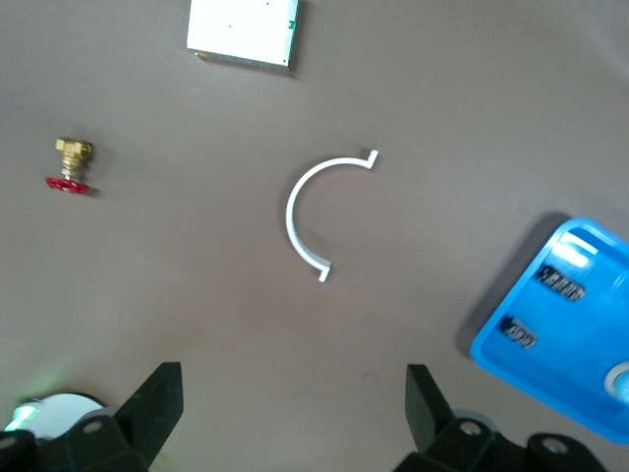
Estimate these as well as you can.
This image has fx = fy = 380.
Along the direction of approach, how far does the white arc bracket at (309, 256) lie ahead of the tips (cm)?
39.0

